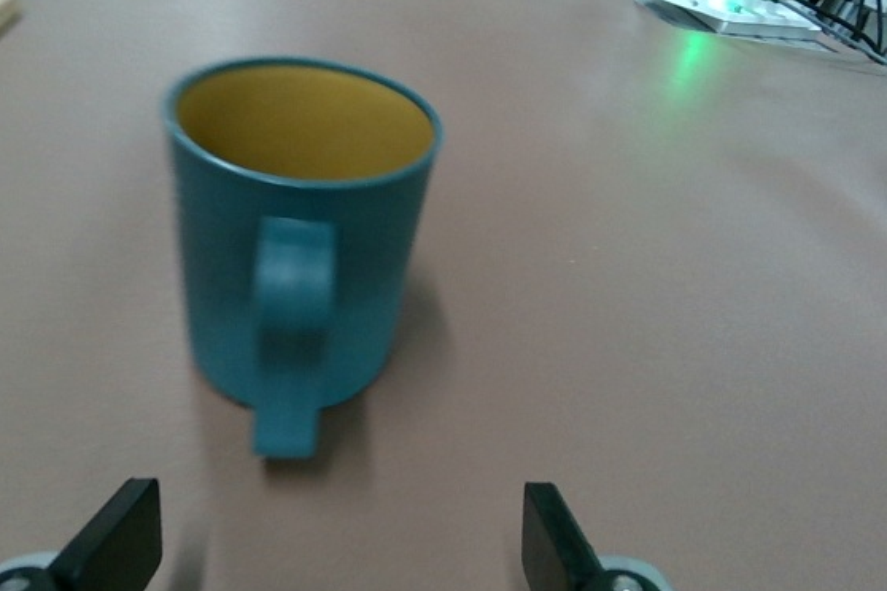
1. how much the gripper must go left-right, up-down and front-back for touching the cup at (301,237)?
Approximately 1.0 centimetres left, 6.8 centimetres up and 0.6 centimetres back.
